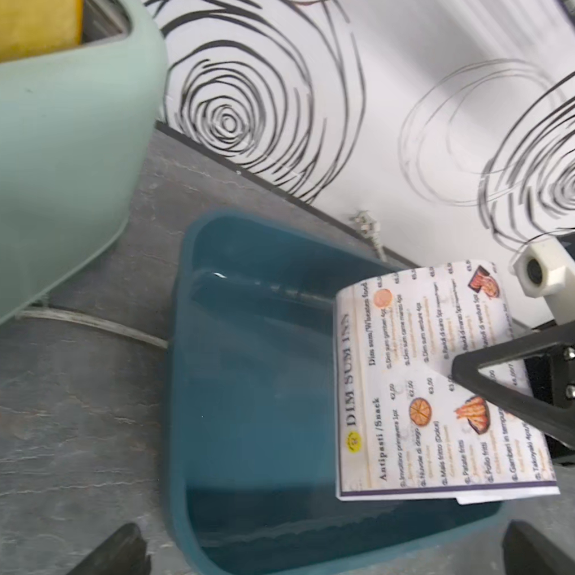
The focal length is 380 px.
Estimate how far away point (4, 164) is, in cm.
14.9
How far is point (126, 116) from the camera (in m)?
0.20
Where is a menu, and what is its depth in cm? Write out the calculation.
Position in the image: (426, 441)
Edges: (422, 268), (448, 497)
Size in pixels = √((448 - 422)² + (497 - 268)²) = 230 px
Real size ≈ 14.0 cm
Depth = focal length · real size / size in pixels = 380 · 14.0 / 230 = 23.1 cm
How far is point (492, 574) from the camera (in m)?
0.43
